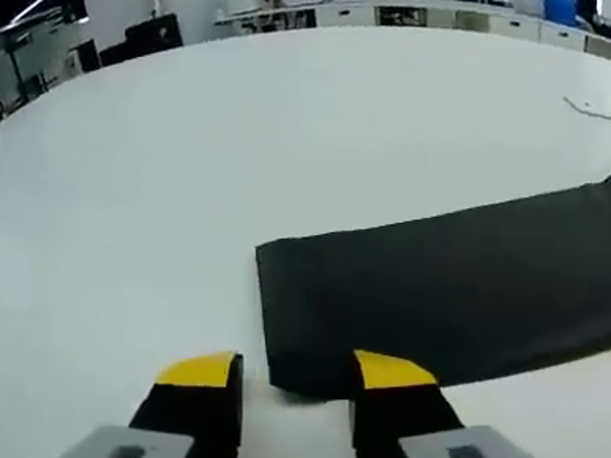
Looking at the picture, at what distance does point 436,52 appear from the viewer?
0.538 m

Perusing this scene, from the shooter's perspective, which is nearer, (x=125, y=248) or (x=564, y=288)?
(x=564, y=288)

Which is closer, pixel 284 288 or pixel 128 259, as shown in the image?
pixel 284 288

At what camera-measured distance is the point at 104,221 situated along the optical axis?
242 millimetres

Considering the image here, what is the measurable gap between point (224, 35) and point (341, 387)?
2.584m

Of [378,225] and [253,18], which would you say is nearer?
[378,225]

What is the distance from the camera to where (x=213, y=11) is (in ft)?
6.590

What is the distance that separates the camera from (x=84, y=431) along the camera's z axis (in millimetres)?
112

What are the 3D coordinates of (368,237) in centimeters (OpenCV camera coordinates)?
(3.6, 0.5, 18.9)

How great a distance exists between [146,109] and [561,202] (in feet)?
1.780

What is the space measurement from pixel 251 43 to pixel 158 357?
86.7 cm

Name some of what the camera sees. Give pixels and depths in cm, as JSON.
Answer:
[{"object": "grey sleeve", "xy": [480, 292], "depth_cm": 15.0}]

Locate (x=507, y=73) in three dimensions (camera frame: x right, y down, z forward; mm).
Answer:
(338, -252, 434)

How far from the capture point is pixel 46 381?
13.2 centimetres

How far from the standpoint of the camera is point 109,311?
0.558ft

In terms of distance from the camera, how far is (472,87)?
1.253ft

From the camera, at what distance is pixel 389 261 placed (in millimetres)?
174

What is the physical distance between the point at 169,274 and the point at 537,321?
0.206 meters
